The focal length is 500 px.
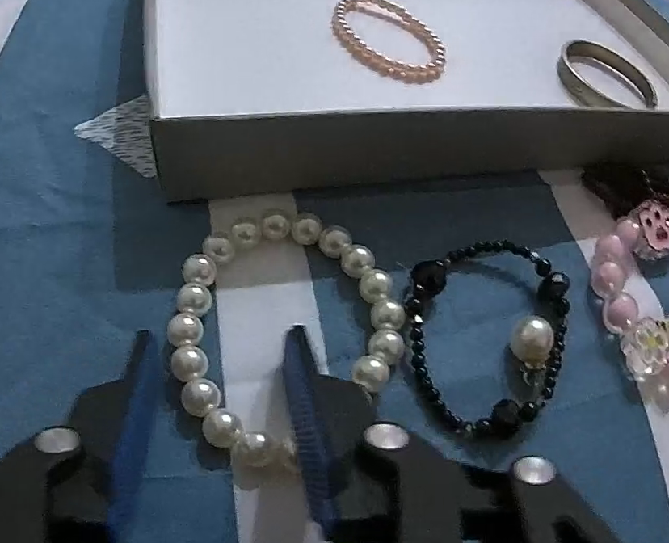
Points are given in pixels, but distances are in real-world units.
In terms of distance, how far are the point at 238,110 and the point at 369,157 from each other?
2.32 inches

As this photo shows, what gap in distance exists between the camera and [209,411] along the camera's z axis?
11.4 cm

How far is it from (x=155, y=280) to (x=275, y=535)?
0.077 metres

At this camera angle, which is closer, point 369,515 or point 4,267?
point 369,515

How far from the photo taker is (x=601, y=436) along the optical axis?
0.131 meters

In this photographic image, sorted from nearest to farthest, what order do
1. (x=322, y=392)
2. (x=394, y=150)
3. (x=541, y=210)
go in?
(x=322, y=392), (x=394, y=150), (x=541, y=210)

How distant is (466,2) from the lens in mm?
265

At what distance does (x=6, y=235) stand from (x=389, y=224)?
124mm

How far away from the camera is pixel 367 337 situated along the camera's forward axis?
138mm

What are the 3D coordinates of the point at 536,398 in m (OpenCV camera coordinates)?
(0.060, 0.037, 0.134)

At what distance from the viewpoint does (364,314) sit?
14.1cm

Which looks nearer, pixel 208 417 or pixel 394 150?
pixel 208 417

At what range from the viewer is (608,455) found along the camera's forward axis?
0.419 feet

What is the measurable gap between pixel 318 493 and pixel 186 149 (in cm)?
9.8

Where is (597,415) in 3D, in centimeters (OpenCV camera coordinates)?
(8.3, 4.5, 13.4)

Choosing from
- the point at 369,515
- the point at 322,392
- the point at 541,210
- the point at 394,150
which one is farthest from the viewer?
the point at 541,210

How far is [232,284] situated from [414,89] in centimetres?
12.1

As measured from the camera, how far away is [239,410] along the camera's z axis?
0.394ft

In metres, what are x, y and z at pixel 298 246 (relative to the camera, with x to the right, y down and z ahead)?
(-0.011, -0.007, 0.151)

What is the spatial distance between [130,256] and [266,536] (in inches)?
3.46

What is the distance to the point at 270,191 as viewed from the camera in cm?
15.6

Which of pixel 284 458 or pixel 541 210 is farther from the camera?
pixel 541 210

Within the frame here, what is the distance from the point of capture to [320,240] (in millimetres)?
147
